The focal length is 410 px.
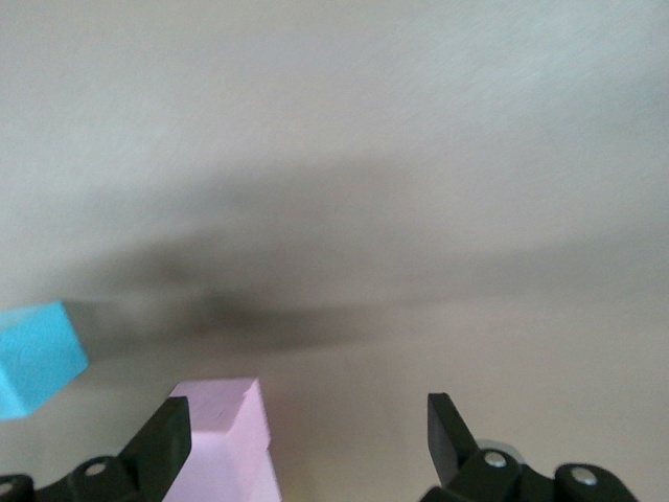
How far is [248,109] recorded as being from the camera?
0.796 ft

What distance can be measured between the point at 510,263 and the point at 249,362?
0.195 m

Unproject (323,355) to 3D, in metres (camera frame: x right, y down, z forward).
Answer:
(-0.010, 0.073, 0.290)

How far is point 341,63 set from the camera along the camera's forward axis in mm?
229

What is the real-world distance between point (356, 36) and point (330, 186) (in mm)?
86

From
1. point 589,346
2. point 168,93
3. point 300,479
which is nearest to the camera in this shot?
point 168,93

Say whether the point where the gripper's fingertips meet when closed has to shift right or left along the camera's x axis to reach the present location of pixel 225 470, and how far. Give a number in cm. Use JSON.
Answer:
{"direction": "left", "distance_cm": 5.8}

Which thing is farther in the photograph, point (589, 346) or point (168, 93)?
point (589, 346)

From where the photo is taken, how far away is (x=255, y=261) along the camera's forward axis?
273mm

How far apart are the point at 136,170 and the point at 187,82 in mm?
68

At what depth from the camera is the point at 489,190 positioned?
0.242 m

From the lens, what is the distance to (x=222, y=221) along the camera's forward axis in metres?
0.267

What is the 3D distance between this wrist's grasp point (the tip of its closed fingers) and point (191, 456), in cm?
12.9

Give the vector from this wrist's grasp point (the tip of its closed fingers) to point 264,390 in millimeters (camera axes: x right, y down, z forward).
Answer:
(-44, 44, 141)

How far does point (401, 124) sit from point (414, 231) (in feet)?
0.214

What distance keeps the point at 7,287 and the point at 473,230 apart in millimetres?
336

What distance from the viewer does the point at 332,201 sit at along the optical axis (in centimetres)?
25.5

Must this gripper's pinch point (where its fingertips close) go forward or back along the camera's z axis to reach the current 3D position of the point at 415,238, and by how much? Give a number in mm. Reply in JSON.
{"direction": "forward", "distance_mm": 93}

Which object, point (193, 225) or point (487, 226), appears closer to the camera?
point (487, 226)

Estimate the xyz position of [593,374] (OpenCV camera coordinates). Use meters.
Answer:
(0.174, 0.083, 0.273)

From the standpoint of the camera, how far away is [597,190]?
235 millimetres

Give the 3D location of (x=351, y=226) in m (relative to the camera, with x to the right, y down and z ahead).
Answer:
(0.009, -0.017, 0.258)

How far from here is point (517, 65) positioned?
0.719ft

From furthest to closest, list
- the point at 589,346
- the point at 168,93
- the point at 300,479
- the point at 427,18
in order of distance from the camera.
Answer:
the point at 300,479
the point at 589,346
the point at 168,93
the point at 427,18

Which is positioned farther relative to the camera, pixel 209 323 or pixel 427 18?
pixel 209 323

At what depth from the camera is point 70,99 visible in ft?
0.829

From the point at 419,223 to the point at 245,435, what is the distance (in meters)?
0.183
